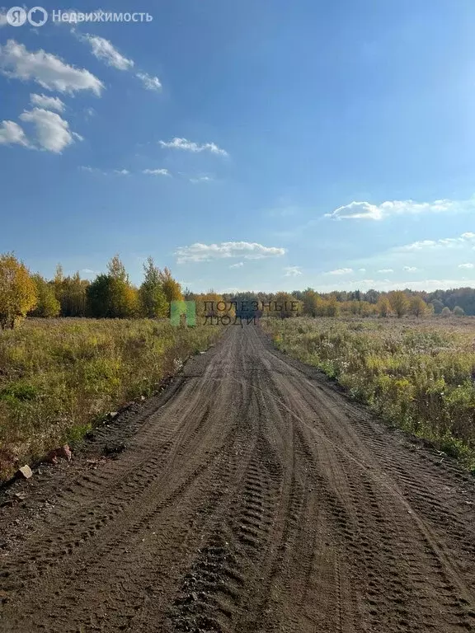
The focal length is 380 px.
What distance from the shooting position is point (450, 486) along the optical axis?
5.33m

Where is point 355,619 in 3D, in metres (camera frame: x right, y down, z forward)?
(0.90, 2.32, 2.93)

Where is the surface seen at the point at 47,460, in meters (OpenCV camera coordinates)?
(-2.96, 2.24, 5.95)

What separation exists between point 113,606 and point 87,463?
325 cm

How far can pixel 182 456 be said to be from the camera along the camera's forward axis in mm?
6281

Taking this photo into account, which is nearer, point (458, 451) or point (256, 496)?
point (256, 496)

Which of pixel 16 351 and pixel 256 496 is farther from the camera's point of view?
pixel 16 351

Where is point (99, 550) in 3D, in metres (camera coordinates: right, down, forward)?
(-1.35, 2.29, 3.75)

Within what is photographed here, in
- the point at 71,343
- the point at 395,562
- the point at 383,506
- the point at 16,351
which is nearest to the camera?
the point at 395,562

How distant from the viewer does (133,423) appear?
8.20 metres

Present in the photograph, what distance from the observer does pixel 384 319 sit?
3019 inches

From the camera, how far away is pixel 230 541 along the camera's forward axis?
3.91m

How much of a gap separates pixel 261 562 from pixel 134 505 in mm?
1827

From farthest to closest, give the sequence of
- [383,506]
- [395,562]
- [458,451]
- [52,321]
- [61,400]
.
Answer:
[52,321]
[61,400]
[458,451]
[383,506]
[395,562]

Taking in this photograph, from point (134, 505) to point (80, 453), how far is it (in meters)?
2.21

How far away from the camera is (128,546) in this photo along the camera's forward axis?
150 inches

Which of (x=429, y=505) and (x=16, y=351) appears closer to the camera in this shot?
(x=429, y=505)

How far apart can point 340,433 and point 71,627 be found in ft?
19.0

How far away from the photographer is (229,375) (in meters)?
13.9

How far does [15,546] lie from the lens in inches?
151

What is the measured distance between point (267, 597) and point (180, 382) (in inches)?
389

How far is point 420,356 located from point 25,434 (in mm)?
14944

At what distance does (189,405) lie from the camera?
9.66 meters
